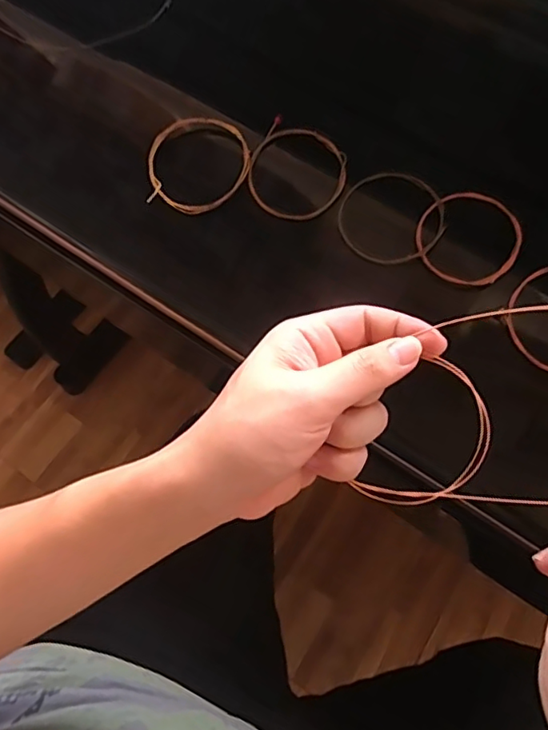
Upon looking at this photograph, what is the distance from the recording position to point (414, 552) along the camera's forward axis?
1026 mm

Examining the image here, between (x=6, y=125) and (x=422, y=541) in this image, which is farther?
(x=6, y=125)

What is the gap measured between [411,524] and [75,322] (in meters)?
0.813

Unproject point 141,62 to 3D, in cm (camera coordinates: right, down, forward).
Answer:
(-12.1, -27.6, 50.5)

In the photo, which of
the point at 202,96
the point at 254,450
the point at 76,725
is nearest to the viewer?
the point at 254,450

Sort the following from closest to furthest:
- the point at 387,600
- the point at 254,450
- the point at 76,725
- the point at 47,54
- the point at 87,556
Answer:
the point at 254,450, the point at 87,556, the point at 76,725, the point at 387,600, the point at 47,54

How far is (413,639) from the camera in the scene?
0.968 metres

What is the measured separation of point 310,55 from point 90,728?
0.626 metres

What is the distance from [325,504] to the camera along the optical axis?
1063mm

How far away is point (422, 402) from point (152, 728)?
1.907ft

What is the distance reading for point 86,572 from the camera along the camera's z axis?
270 millimetres

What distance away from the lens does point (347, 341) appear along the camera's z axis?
264 millimetres

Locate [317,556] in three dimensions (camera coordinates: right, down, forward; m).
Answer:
(0.081, 0.358, 1.031)

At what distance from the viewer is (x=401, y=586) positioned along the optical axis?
3.307ft

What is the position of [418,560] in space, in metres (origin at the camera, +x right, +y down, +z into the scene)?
(0.267, 0.362, 1.020)

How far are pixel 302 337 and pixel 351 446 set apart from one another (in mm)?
57

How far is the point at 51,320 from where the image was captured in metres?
1.178

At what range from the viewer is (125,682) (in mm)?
409

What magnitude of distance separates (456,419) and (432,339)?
0.584 m

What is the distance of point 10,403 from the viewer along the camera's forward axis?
45.43 inches

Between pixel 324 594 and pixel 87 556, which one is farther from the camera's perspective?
pixel 324 594

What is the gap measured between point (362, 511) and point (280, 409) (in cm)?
88.6
